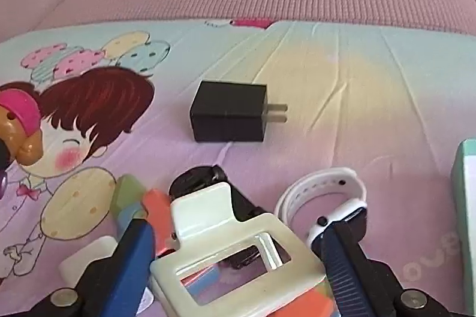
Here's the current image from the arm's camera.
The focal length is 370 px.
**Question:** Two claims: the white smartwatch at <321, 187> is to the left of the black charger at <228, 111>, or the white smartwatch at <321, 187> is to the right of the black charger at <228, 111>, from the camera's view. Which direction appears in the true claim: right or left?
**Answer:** right

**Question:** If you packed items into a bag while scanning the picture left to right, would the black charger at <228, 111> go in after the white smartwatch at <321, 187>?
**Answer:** no

